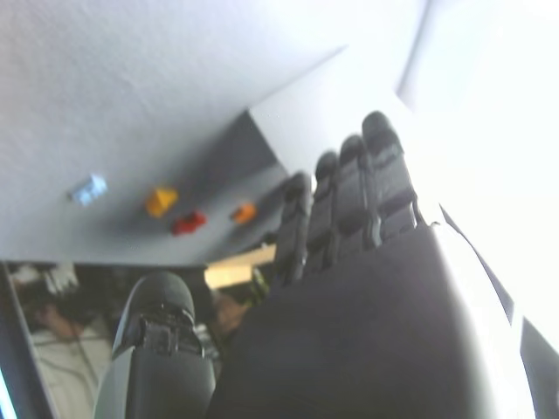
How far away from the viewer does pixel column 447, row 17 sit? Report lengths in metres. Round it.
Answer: 0.34 metres, roughly.
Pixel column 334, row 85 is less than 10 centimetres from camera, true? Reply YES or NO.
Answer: NO
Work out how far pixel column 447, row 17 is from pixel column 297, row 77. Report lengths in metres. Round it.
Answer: They're about 0.20 metres apart.
